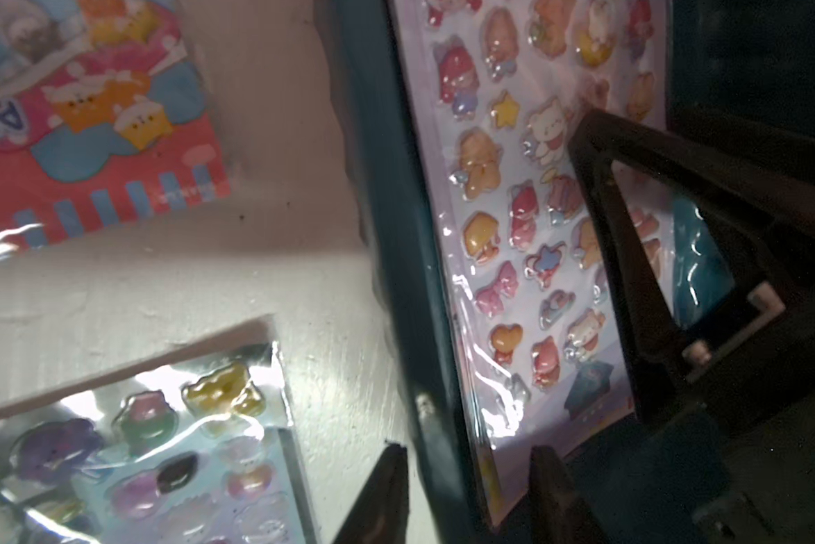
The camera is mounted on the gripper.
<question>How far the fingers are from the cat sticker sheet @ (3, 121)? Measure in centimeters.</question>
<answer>Roughly 10.9 cm.</answer>
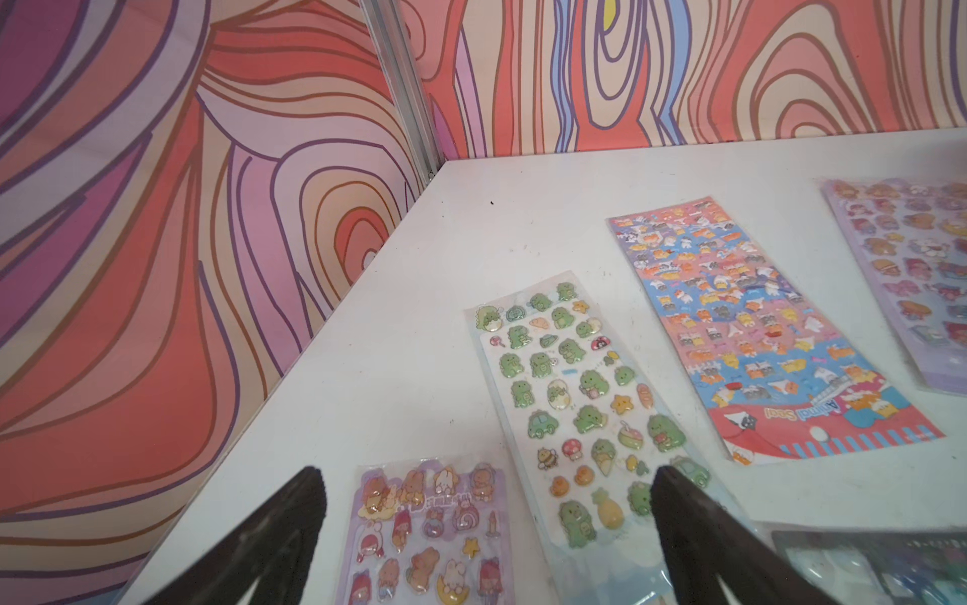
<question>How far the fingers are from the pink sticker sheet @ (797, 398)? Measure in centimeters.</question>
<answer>Roughly 20.2 cm.</answer>
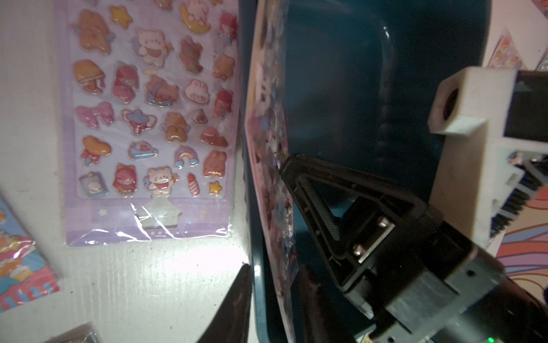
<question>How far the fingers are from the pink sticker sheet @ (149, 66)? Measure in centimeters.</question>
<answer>Roughly 13.1 cm.</answer>
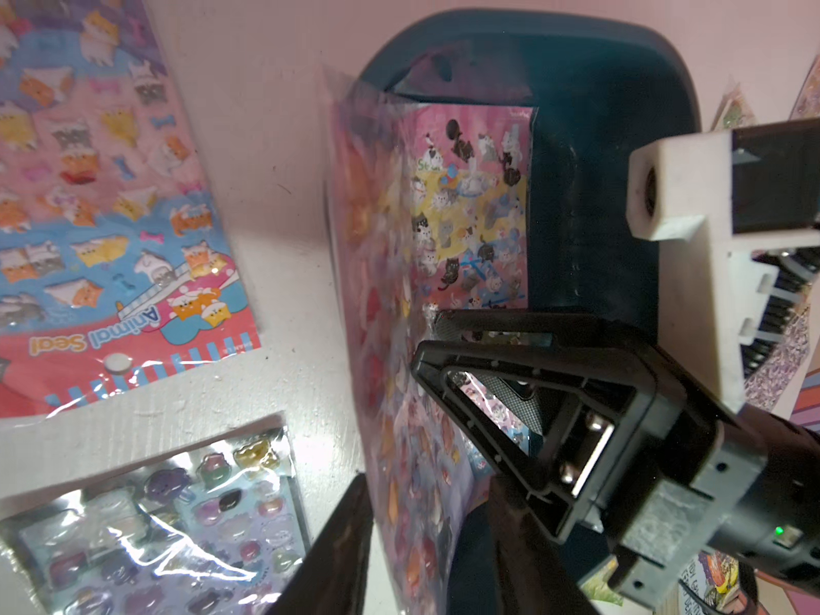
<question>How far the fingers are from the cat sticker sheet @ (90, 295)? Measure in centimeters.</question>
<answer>Roughly 13.1 cm.</answer>
